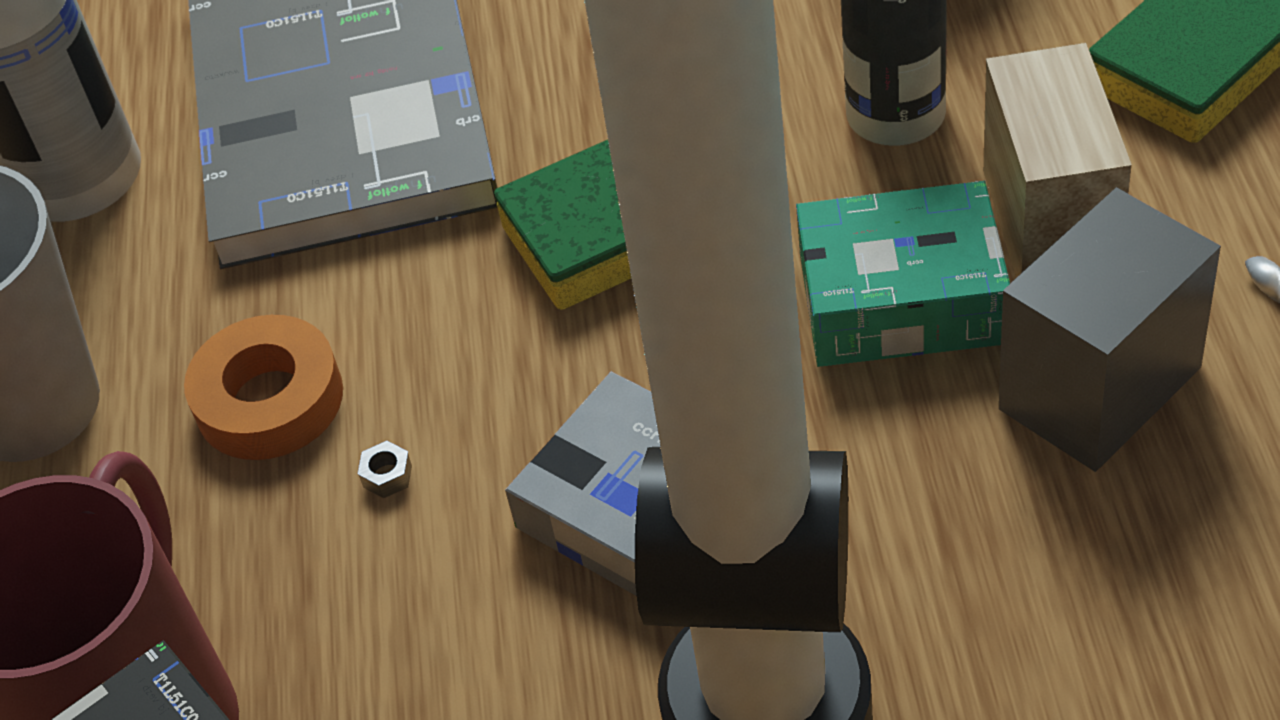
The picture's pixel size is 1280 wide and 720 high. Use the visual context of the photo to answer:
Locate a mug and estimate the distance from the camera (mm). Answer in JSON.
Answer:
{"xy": [86, 585], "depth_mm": 772}

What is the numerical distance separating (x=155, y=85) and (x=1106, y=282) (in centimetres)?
50.0

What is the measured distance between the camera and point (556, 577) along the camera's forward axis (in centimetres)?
81.0

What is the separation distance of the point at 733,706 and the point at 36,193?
0.355 m

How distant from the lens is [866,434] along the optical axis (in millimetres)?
837

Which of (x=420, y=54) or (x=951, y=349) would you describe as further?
(x=420, y=54)

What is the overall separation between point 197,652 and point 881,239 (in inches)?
12.90

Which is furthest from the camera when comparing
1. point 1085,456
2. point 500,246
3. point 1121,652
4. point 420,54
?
point 420,54

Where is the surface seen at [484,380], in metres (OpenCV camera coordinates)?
(-0.067, 0.009, 0.878)

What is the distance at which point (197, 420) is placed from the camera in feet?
2.832

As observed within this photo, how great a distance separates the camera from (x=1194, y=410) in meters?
0.827

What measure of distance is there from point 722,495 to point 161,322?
1.314 feet

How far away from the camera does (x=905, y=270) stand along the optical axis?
0.845m

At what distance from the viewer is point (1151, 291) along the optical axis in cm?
77.2

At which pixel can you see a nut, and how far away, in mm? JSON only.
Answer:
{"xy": [380, 460], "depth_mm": 851}

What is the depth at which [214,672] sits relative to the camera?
75.8cm

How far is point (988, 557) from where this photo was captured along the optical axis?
0.793m

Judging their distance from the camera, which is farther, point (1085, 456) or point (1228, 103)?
point (1228, 103)

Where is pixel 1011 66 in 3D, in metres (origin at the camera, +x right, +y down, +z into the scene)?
(0.158, -0.125, 0.867)
